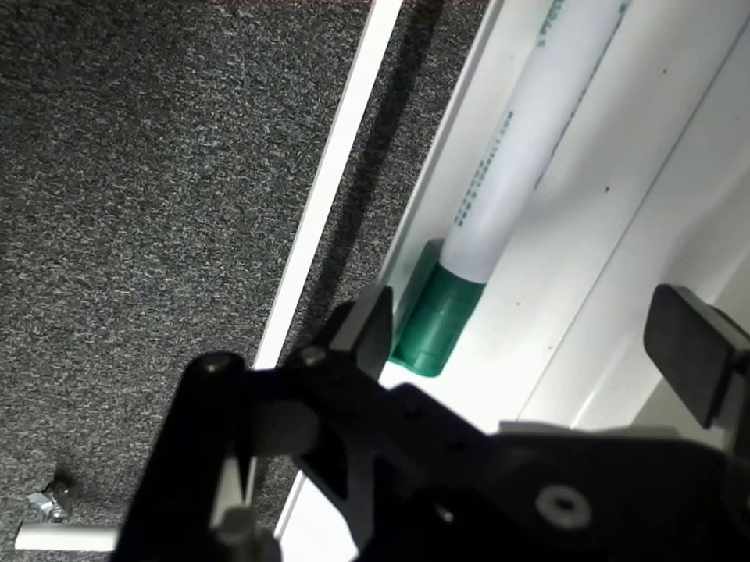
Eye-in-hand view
The real width of the green cap is roughly 0.6 in.
Seen from the camera, the green cap lies at a depth of 6.2 in.
